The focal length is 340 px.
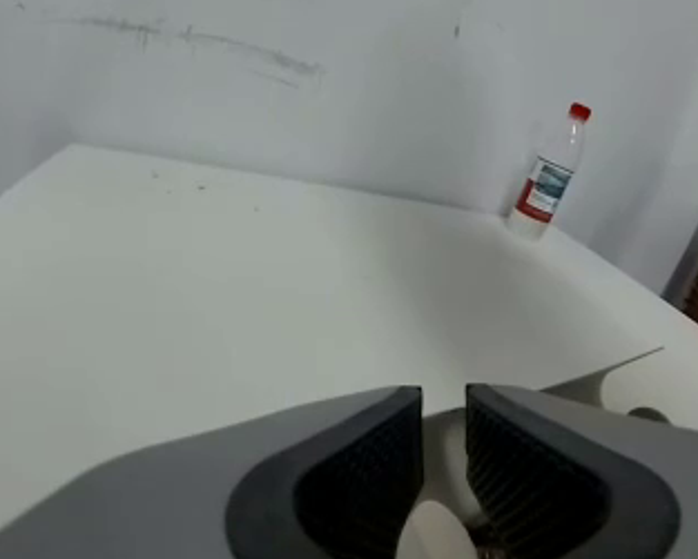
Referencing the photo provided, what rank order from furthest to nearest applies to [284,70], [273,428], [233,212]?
[284,70], [233,212], [273,428]

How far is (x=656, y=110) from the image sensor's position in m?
0.517

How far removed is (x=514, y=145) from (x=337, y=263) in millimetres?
403

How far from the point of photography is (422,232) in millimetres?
396

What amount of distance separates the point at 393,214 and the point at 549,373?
0.879 ft

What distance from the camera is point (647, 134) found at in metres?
0.554

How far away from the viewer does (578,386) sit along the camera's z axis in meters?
0.217

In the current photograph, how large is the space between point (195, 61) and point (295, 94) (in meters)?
0.123

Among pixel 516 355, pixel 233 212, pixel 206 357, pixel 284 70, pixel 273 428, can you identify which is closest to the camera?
pixel 273 428

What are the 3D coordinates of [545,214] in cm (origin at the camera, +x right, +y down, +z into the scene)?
(30.0, -9.3, 45.1)

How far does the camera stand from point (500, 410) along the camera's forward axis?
0.088 metres

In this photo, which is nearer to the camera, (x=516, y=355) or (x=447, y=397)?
(x=447, y=397)

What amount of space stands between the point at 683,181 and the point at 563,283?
0.751 metres

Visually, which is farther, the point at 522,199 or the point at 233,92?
the point at 522,199

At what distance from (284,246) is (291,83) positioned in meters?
0.215

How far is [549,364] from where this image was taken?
0.236 m

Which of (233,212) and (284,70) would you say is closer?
(233,212)

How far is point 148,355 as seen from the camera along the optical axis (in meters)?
0.177

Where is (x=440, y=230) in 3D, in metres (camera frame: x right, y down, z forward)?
(0.117, -0.062, 0.421)

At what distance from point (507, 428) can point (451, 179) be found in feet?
1.560

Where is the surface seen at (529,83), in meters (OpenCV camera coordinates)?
(0.282, -0.316, 0.426)

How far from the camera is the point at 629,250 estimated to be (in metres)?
0.787

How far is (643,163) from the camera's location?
1.985 ft
